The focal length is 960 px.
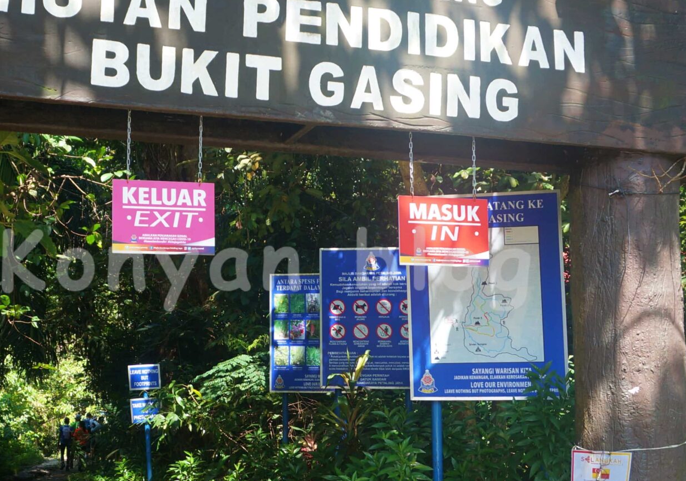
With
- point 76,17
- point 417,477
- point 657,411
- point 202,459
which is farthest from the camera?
point 202,459

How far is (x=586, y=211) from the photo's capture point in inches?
181

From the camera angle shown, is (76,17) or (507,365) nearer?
(76,17)

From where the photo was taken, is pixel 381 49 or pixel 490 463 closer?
pixel 381 49

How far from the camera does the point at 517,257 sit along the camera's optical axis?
5.58 meters

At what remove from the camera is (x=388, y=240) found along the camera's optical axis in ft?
31.7

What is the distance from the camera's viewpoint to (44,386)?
91.0 ft

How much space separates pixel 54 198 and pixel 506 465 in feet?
11.1

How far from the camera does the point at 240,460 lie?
8.74 m

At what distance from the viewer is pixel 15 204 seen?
643 centimetres

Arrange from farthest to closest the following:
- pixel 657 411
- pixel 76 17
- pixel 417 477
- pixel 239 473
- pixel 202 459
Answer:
pixel 202 459, pixel 239 473, pixel 417 477, pixel 657 411, pixel 76 17

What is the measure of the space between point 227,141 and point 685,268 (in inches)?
205

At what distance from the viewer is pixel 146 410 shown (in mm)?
10008

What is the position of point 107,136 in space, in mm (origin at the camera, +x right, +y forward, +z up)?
(-1015, 4041, 449)

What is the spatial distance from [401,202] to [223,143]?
854mm

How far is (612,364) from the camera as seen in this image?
4.47 metres

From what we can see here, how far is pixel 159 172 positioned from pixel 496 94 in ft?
24.0

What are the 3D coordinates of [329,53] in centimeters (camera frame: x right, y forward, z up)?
(-6, 401, 78)

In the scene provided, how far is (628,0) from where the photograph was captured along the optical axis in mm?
4549

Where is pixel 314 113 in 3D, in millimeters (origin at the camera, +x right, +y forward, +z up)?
(-122, 3946, 523)

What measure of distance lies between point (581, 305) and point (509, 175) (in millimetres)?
3824

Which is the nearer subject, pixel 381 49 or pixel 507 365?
pixel 381 49

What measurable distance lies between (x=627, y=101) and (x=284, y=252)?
514 centimetres
